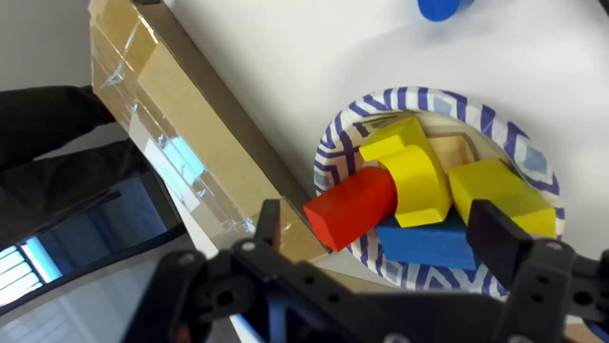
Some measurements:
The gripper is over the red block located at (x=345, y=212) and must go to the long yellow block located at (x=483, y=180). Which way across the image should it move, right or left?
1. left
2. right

2

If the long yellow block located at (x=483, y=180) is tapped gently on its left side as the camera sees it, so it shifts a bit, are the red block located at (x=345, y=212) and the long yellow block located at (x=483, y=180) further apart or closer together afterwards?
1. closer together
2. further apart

2

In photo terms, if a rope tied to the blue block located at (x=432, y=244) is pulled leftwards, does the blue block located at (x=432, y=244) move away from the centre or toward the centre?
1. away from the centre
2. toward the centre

2

